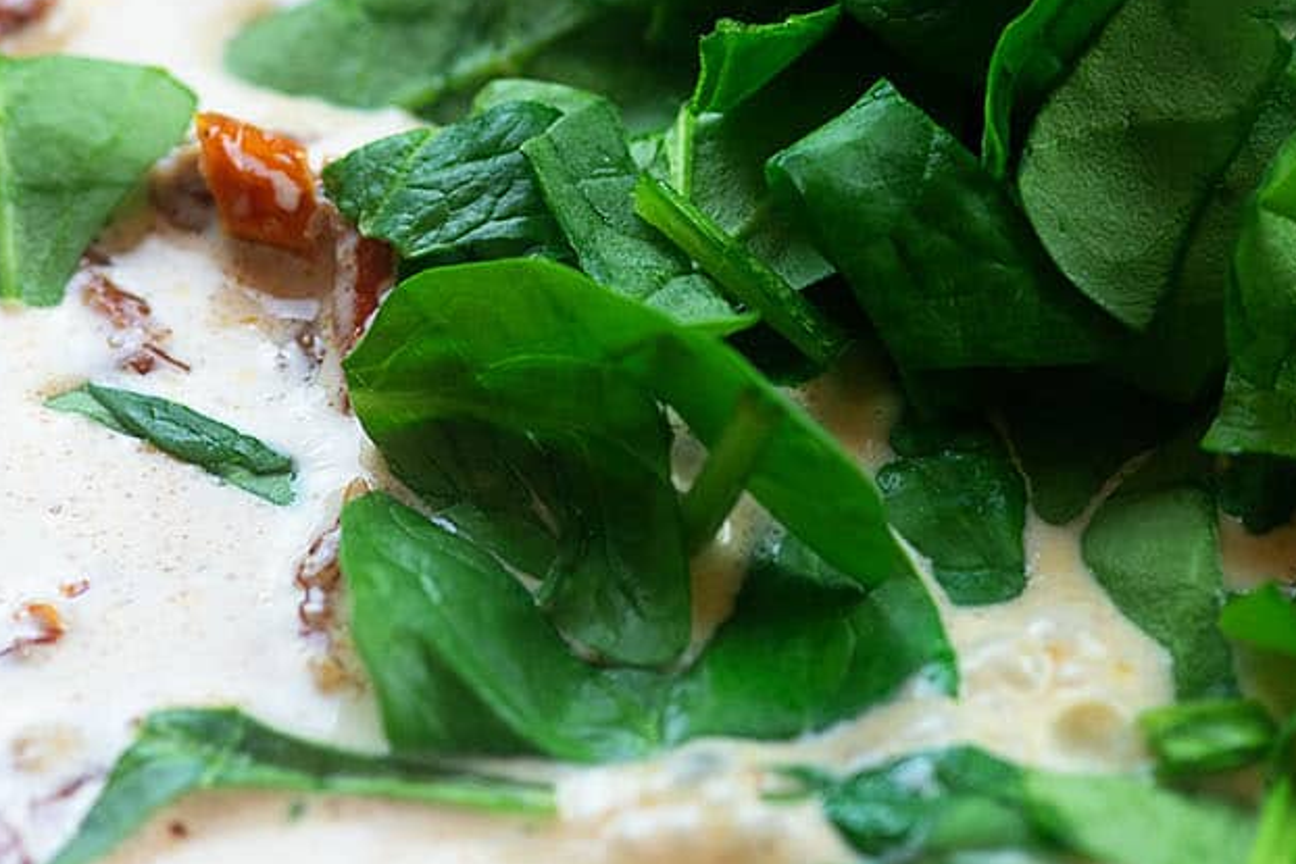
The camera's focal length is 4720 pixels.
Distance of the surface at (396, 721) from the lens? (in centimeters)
32.5 cm
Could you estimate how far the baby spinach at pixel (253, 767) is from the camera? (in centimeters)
32.9 cm
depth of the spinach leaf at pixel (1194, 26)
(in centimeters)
32.8 cm
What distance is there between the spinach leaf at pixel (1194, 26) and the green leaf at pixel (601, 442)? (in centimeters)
5.0 cm
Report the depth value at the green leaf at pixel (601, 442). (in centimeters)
32.7 cm
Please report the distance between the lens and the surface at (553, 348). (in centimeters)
32.7 cm
